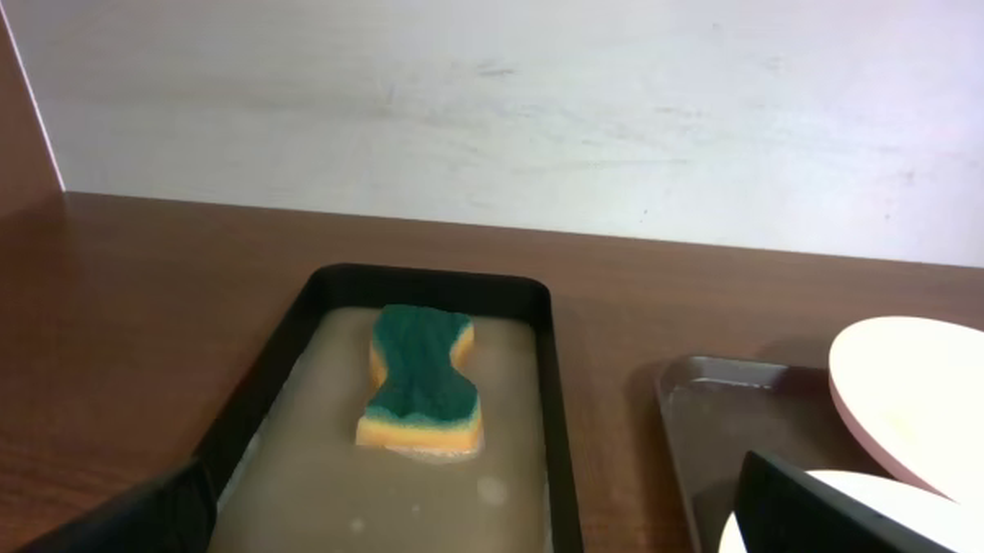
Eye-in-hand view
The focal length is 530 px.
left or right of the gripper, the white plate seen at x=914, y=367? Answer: Right.
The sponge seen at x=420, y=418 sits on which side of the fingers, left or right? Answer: Left.
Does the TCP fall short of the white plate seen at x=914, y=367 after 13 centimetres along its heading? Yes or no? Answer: Yes.
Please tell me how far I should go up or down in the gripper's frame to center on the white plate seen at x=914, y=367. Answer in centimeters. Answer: Down 14.7 centimetres.
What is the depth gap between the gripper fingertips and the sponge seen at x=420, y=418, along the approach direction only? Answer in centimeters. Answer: Approx. 17.5 centimetres.
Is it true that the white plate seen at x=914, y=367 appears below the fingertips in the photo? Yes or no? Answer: No.
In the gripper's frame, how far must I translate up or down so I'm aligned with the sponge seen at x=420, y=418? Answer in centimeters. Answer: Down 12.7 centimetres.
